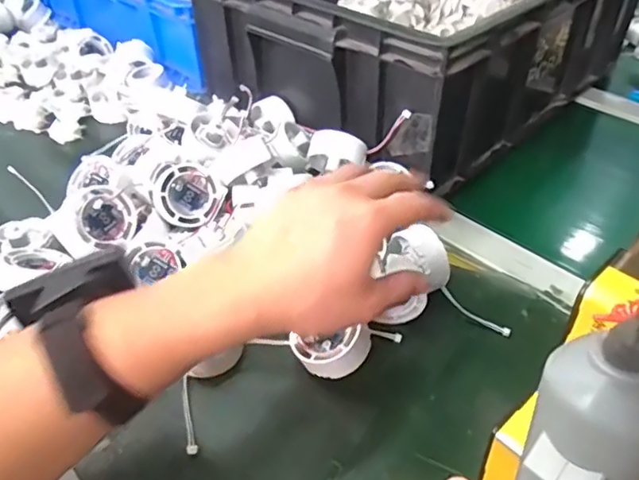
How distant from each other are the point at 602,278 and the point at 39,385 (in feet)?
0.93

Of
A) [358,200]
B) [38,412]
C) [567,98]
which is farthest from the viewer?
[567,98]

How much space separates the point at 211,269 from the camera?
1.032ft

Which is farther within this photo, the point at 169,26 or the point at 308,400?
the point at 169,26

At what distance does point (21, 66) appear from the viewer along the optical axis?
0.79 m

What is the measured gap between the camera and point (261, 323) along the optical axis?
30.7 cm

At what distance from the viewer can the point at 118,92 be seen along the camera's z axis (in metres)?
0.70

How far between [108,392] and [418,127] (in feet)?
1.15

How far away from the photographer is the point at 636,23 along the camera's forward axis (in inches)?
33.61

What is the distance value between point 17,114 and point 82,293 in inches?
19.98

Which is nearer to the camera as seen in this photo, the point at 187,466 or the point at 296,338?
the point at 187,466

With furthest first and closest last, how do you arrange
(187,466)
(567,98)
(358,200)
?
(567,98) > (187,466) > (358,200)

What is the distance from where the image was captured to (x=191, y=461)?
1.209 ft

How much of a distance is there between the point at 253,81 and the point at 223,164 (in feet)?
0.59

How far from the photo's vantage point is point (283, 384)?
415 millimetres

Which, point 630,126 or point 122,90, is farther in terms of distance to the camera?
point 630,126

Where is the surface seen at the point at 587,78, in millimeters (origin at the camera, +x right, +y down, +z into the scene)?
(347, -209, 743)

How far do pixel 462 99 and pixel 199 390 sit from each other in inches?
13.08

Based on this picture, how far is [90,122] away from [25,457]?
501 mm

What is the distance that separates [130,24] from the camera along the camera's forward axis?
3.013ft

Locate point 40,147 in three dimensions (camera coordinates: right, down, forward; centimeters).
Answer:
(-33.2, -11.0, 68.3)

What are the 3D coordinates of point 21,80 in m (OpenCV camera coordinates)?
(-0.409, -0.218, 0.787)

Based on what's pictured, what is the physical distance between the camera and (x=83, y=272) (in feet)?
1.07
